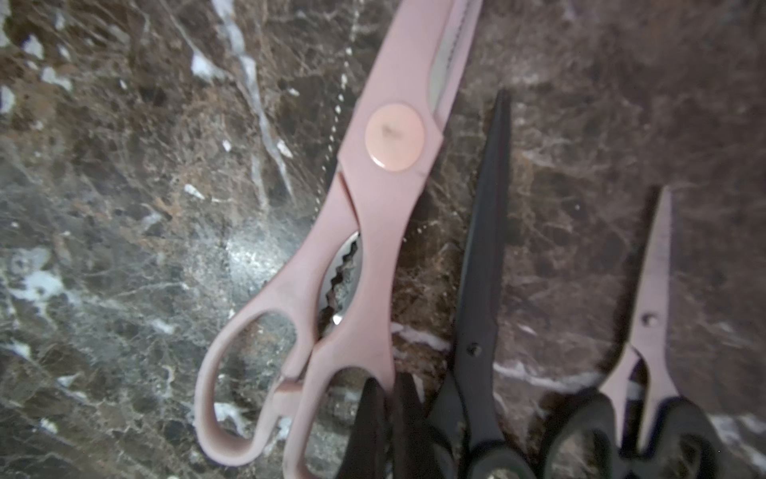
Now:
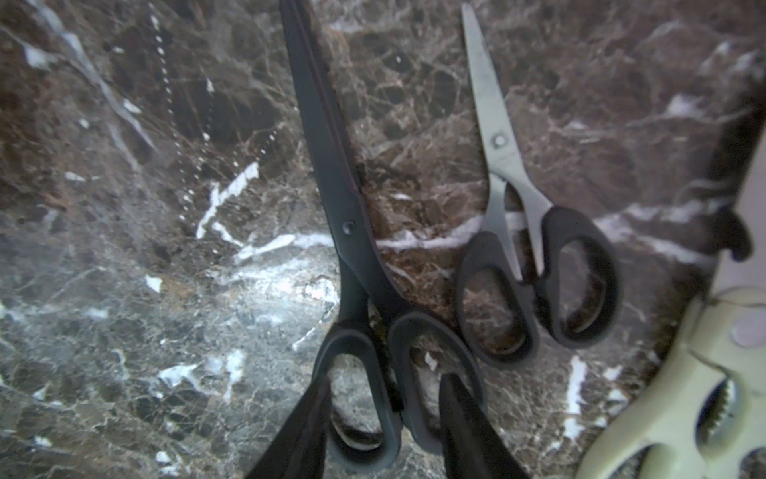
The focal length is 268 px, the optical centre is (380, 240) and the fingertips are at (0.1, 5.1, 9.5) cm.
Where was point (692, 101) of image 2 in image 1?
out of view
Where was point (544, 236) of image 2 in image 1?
[660, 419]
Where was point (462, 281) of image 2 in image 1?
[565, 434]
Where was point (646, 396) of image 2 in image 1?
out of view
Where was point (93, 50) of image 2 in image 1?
[266, 83]
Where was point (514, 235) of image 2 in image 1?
[627, 404]
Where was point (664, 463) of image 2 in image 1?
out of view
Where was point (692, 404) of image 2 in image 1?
out of view
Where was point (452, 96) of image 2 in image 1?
[616, 259]
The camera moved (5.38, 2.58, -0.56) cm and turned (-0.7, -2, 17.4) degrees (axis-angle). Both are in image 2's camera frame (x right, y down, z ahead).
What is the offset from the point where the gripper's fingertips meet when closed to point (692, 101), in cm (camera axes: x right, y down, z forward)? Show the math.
Match in image 1: out of view, so can't triangulate
Depth ≈ 8.6 cm
Right of the camera ≈ 10.1 cm
Down from the camera ≈ -4.2 cm
From the fingertips = (right, down, depth) - fingertips = (10.1, -4.2, 8.6) - (0.1, 5.1, 9.5) = (10.0, -9.3, -0.9) cm
Between the fingers? no
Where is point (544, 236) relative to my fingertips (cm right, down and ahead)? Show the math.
Match in image 1: (660, 419)
Lens distortion: small
Corrected for the turn = (660, 419) rotated by (0.7, 2, -17.4) degrees = (721, 325)
Shift in x = 721 - 544 = 177 px
Pixels from centre = 721 - 380 = 341 px
Depth = (focal length * move right - pixels from centre * move ahead) / shift = (268 * 5.38 - 341 * (-0.56)) / 177 = (1441.84 - (-190.96)) / 177 = 1632.8 / 177 = 9.2 cm
Right of the camera = (x - centre x) * depth / focal length = (544 - 380) * 9.2 / 268 = 5.6 cm
Down from the camera = (y - centre y) * depth / focal length = (236 - 240) * 9.2 / 268 = -0.1 cm
From the fingertips = (right, down, depth) - fingertips = (5.6, -0.1, 9.2) - (0.1, 5.1, 9.5) = (5.5, -5.2, -0.3) cm
Between the fingers? no
